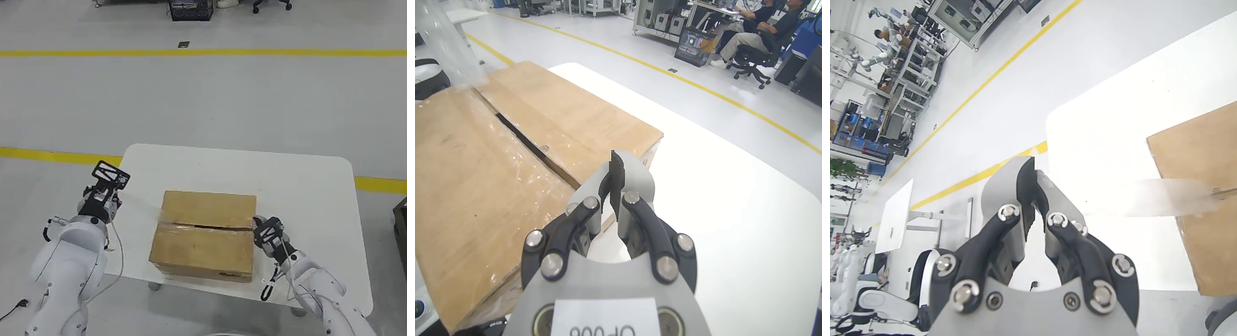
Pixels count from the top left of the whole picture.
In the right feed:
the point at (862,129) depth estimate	16.2 feet.
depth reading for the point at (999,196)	0.3 feet.
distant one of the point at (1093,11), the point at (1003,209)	The point at (1093,11).
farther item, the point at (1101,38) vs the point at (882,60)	The point at (882,60).
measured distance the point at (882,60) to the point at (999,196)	17.3 feet.
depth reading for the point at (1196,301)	2.2 feet.
